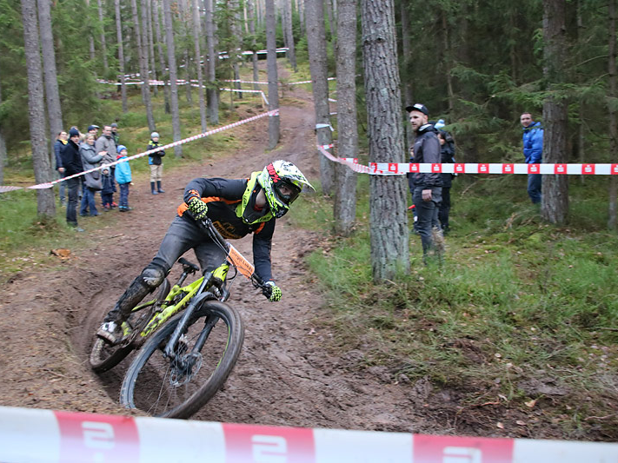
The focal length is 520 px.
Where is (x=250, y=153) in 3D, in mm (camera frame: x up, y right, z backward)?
(3665, -2732, -24397)

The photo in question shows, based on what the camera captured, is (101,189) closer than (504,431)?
No

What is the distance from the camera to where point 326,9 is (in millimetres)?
46922

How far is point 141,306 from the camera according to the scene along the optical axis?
578 cm

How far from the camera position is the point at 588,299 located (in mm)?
6446

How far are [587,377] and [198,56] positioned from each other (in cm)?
2626

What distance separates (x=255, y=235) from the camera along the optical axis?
553cm

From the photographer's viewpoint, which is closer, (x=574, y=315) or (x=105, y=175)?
(x=574, y=315)

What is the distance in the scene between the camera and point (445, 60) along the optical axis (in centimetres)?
1508

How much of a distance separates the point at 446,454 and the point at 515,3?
13.3 meters

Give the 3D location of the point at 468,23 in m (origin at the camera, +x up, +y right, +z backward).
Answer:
(6.21, 4.75, -15.71)

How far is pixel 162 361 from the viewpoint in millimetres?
5428

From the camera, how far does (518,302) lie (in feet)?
20.9

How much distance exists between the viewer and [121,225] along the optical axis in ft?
41.1

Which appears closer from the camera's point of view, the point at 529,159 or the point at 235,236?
the point at 235,236

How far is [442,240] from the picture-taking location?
7.38 meters

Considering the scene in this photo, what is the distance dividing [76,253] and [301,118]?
2167cm

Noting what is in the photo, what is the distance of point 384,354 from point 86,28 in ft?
72.5

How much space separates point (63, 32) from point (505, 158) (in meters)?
16.1

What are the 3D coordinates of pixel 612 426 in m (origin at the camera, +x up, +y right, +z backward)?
(-1.64, 2.55, -4.45)

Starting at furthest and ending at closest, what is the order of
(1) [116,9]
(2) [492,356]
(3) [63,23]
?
(1) [116,9] > (3) [63,23] > (2) [492,356]

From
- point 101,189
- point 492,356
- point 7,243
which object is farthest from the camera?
point 101,189

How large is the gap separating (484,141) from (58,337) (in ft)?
43.2
